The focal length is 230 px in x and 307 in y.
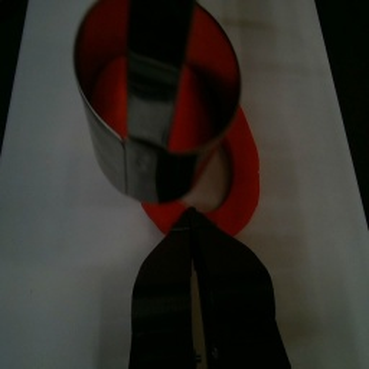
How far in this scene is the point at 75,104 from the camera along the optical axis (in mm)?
178

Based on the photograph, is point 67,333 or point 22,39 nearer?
point 67,333

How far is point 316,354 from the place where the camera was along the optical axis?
15.7 centimetres

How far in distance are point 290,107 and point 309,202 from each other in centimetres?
6.6

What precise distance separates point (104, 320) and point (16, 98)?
0.470ft

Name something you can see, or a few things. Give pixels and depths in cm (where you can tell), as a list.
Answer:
- white mat (58, 216): 15.8 cm
- cookie cutter (150, 109)

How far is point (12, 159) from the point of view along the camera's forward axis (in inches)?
6.41

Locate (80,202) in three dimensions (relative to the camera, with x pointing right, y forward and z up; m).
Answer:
(-0.076, 0.162, -0.009)

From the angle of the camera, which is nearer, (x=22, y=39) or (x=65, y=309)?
(x=65, y=309)

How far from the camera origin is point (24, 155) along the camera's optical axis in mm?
165

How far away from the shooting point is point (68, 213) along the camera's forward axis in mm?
159

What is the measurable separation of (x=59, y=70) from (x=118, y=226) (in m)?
0.111

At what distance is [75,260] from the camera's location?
6.02 inches

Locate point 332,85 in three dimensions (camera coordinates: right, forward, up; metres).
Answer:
(0.139, 0.211, 0.071)

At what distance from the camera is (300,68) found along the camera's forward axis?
211mm

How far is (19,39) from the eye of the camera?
0.185 meters

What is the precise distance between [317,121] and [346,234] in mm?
76
